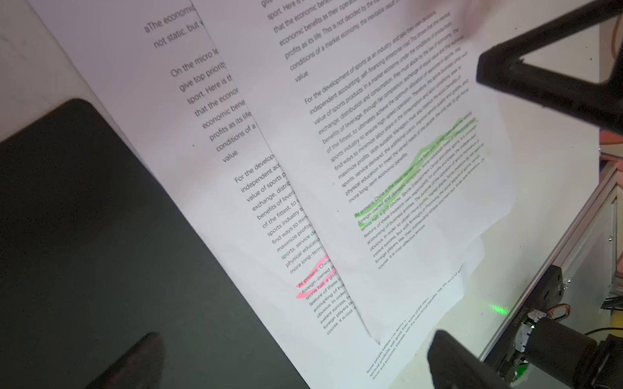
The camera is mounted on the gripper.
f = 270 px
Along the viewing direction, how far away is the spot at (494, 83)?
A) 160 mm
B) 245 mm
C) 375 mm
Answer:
A
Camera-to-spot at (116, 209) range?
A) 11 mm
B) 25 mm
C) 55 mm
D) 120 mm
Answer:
D
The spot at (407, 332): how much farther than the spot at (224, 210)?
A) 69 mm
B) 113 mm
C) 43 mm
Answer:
B
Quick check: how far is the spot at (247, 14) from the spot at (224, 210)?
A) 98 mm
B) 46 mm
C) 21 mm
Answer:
A
